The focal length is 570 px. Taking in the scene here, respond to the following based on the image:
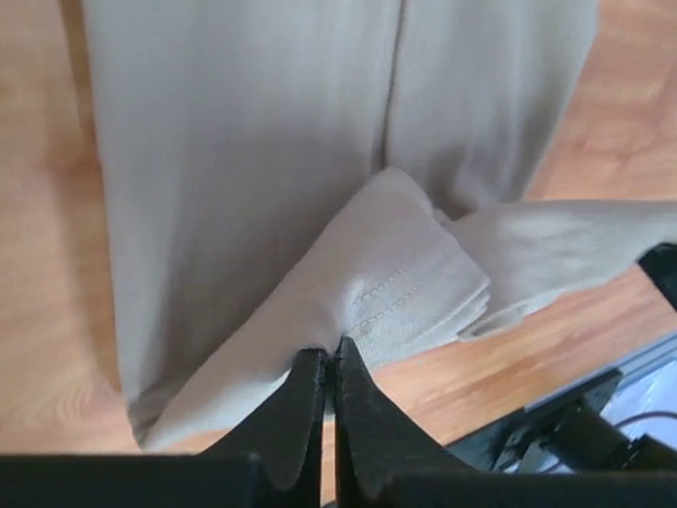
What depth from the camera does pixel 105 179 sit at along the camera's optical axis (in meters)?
0.183

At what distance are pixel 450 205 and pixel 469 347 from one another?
0.147 metres

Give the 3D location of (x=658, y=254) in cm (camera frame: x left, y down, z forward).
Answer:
(-12.6, 0.0, 22.3)

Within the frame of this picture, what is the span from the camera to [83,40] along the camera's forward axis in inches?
6.27

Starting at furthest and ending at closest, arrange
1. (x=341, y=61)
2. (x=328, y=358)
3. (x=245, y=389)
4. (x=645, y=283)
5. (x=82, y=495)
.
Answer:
(x=645, y=283), (x=341, y=61), (x=245, y=389), (x=328, y=358), (x=82, y=495)

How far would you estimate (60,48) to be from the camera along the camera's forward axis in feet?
0.514

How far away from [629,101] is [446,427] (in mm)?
268

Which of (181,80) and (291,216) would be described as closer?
(181,80)

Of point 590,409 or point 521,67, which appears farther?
point 590,409

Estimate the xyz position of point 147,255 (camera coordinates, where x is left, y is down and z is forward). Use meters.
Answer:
(0.070, 0.001, 0.207)

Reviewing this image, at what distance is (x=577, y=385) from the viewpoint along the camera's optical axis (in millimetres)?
586

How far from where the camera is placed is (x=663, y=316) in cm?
63.5

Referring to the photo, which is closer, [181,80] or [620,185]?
[181,80]

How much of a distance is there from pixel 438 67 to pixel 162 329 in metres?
0.157

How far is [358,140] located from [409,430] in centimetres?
16.8

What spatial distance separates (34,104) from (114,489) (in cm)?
15.8

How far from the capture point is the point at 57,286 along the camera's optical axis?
193 mm

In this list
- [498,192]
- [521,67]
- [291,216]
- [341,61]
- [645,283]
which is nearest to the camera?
[341,61]

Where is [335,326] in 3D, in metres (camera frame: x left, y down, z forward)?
(0.001, 0.020, 0.159)

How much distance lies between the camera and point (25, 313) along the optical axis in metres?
0.191

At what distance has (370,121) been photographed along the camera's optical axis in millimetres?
234

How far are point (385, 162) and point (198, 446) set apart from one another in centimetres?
16.2

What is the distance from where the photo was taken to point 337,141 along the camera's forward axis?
9.08 inches
